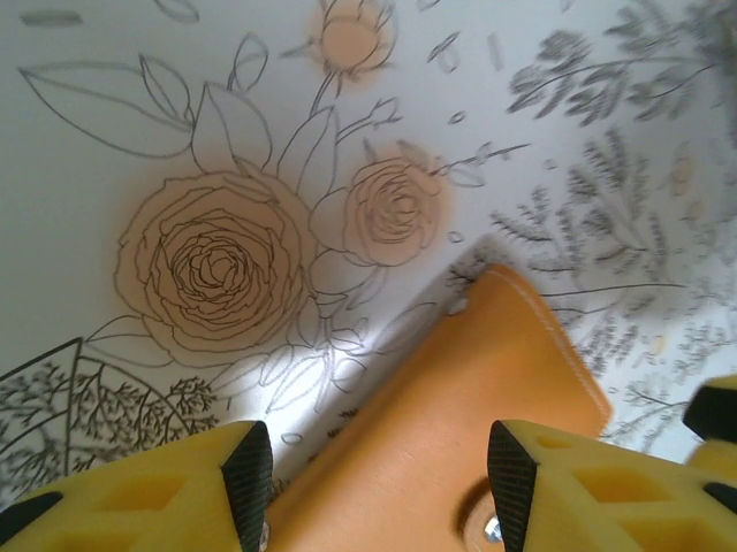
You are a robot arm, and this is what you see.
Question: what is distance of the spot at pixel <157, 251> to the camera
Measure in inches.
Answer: about 3.4 in

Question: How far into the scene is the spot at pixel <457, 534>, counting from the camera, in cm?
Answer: about 12.6 cm

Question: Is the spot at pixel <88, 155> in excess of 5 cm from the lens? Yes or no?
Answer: yes

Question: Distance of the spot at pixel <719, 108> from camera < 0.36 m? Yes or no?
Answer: yes

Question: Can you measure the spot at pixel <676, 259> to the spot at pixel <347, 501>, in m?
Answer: about 0.153 m

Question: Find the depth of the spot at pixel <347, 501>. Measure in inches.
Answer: about 4.2 in

